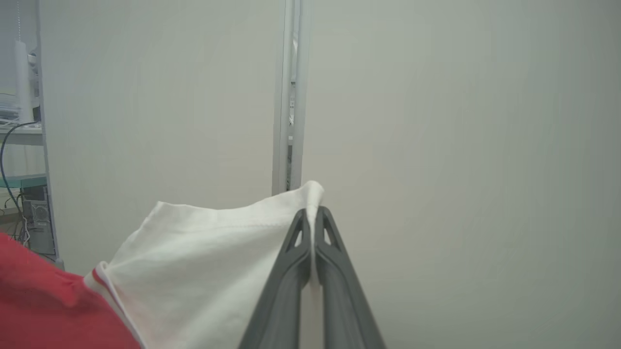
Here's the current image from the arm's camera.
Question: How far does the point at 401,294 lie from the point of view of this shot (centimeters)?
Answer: It's 56.9 centimeters away.

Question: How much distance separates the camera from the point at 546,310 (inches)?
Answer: About 18.7 inches from the camera.

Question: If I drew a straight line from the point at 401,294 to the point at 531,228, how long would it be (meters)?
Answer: 0.307 meters or so.

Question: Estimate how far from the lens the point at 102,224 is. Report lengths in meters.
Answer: The depth is 0.859 meters.

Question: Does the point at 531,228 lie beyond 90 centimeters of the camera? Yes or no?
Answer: No.

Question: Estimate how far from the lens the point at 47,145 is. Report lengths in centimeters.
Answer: The depth is 89.6 centimeters.

